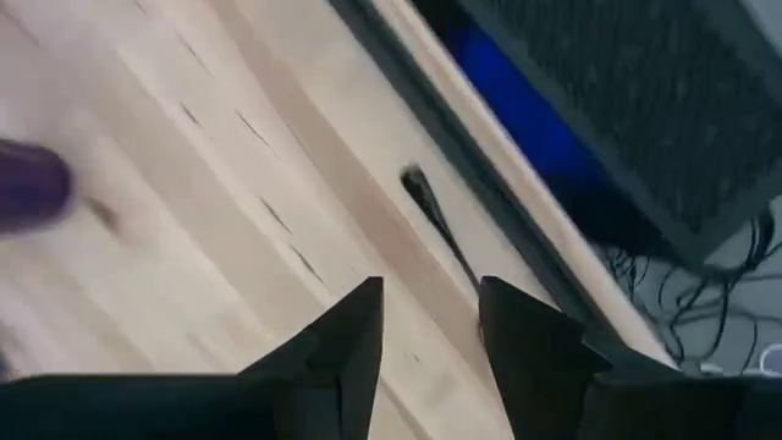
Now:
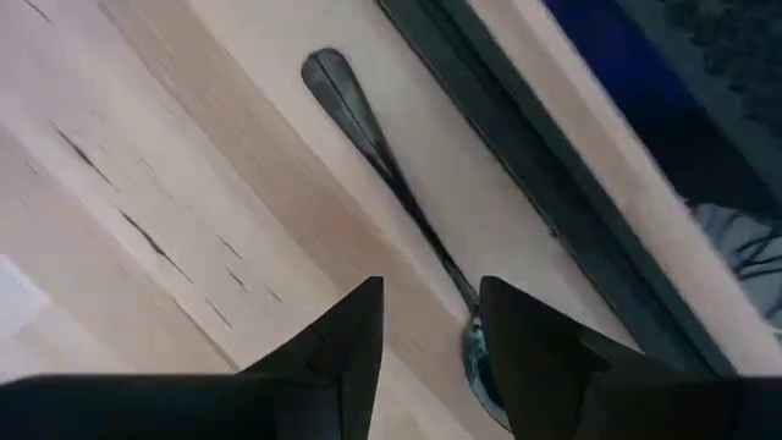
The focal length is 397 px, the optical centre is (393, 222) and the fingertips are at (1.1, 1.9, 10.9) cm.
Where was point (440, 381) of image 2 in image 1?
[465, 348]
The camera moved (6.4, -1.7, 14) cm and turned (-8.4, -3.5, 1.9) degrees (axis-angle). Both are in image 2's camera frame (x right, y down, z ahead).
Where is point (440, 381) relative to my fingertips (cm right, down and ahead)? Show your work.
Match in image 1: (465, 348)
Lens distortion: small
With the camera's turn undone = (465, 348) rotated by (8.4, 3.5, -1.9) degrees = (491, 285)
Parallax in y = 285 - 381 = -96 px
Pixels from centre = 285 - 222 = 63 px
Depth = (focal length · move down - pixels from centre · move ahead) / parallax = (397 · (-1.7) - 63 · 14) / (-96) = (-674.9 - 882) / (-96) = -1556.9 / (-96) = 16.2 cm
Right of the camera = (x - centre x) · depth / focal length = (440 - 393) · 16.2 / 397 = 1.9 cm
Down from the camera = (y - centre y) · depth / focal length = (381 - 222) · 16.2 / 397 = 6.5 cm
Offset = (right, down, depth) - fingertips = (1.9, 6.5, 16.2) - (1.1, 1.9, 10.9) = (0.8, 4.6, 5.3) cm
Between the fingers? no
